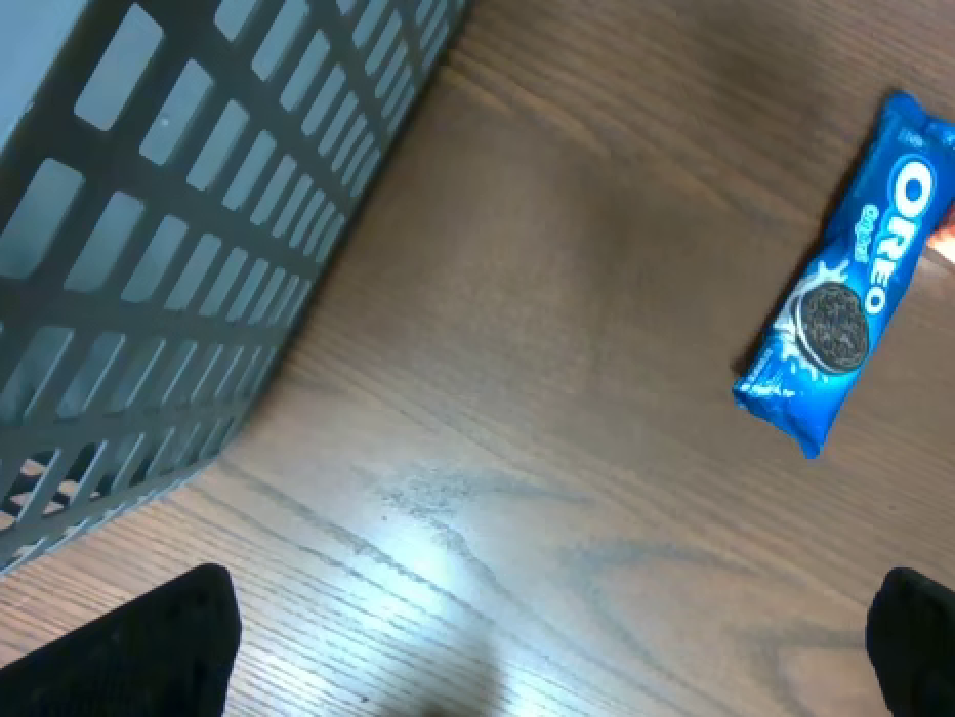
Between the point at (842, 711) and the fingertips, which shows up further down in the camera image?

The point at (842, 711).

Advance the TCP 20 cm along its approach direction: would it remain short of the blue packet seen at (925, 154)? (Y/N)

Y.

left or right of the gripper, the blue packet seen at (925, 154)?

Right.

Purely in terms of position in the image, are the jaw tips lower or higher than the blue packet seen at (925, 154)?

Lower.

